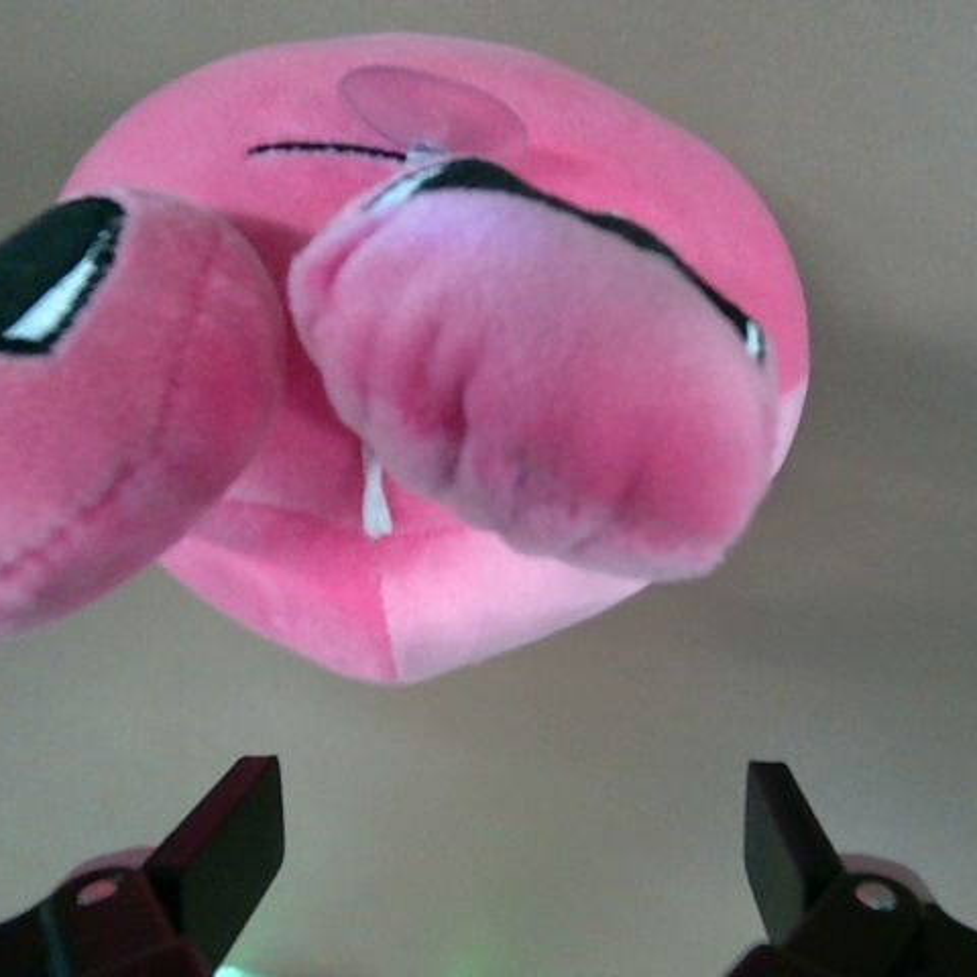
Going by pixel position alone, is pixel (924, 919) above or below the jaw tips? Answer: Pixel (924, 919) appears below the jaw tips in the photo.
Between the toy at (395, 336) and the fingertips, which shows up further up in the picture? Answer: The toy at (395, 336) is further up in the picture.
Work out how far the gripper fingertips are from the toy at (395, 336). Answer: The toy at (395, 336) is 11.4 cm away.
